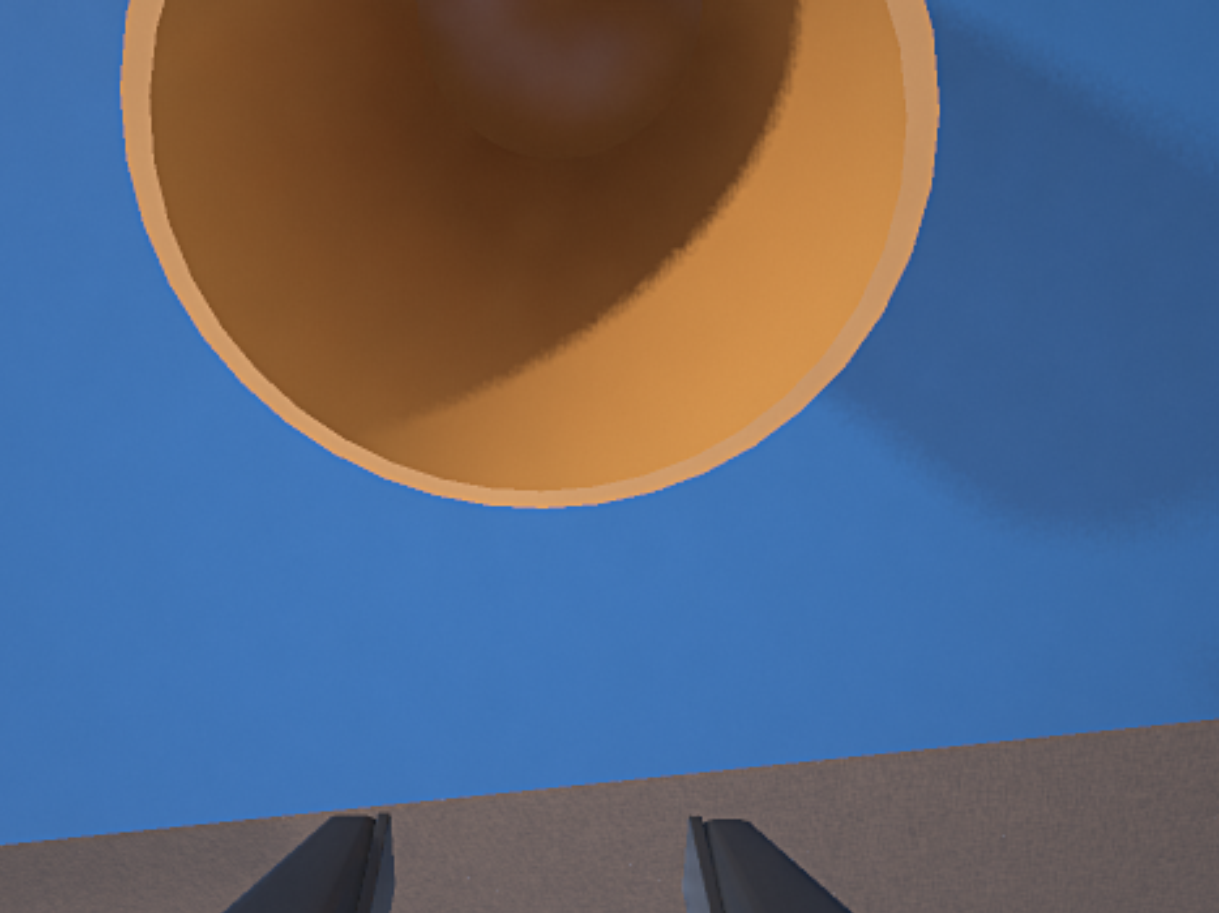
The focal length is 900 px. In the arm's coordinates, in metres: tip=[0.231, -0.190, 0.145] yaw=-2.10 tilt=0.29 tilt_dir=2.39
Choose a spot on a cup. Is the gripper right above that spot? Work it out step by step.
Cup: at (533, 220)
Where the gripper would land: (578, 242)
Gap right in the picture ≈ -0.008 m
Gap up in the picture ≈ 0.016 m
Picture right, in the arm's axes = (cos(yaw), sin(yaw)) = (cos(-2.10), sin(-2.10)) = (-0.505, -0.863)
Picture up, in the arm's axes = (-sin(yaw), cos(yaw)) = (0.863, -0.505)
Move = gap right × picture right + gap up × picture up = -0.008 × (-0.505, -0.863) + 0.016 × (0.863, -0.505) = (0.018, -0.001) m
Target = tip + move = (0.231, -0.190) + (0.018, -0.001) = (0.249, -0.191) m
Length of the move = √(0.018² + (-0.001)²) = 0.018 m
Lined up (within 0.02 m)? 0.018 < 0.02, so yes
